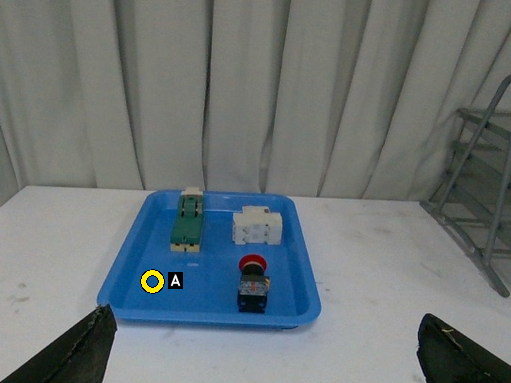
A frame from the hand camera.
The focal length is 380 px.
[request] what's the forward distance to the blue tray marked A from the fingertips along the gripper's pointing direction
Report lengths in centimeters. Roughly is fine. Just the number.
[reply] 33
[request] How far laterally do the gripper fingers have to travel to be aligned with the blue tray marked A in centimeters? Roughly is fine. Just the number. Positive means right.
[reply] -11
